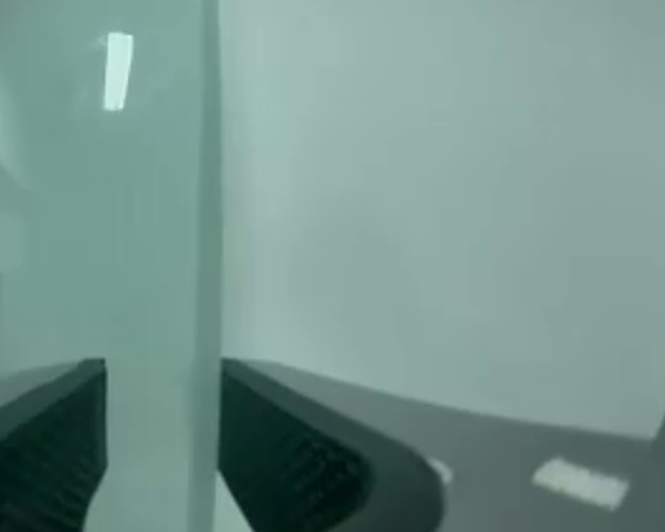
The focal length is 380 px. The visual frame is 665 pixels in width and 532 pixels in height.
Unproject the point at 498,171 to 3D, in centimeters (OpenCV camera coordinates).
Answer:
(34.6, -17.7, 80.8)

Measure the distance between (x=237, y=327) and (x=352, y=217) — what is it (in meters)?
0.308

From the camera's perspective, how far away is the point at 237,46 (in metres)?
0.756

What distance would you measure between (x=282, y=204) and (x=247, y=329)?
0.838 ft

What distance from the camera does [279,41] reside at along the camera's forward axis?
0.772 m

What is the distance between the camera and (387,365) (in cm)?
76.4

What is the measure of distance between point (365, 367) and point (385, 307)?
0.384 feet

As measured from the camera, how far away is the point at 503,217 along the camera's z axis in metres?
0.800

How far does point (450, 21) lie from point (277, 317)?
78.0 cm

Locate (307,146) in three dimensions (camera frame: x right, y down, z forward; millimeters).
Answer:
(-42, -239, 763)

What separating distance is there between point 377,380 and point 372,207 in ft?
1.064

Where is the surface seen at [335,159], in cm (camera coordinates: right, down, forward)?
(1.2, -21.0, 76.9)

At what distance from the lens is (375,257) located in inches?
30.18

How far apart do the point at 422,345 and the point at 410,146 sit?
37.8 cm

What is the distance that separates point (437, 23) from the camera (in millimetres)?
833

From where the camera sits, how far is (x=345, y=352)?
759 millimetres

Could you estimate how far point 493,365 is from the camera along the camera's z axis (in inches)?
30.58

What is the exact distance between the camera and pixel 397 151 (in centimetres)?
78.1
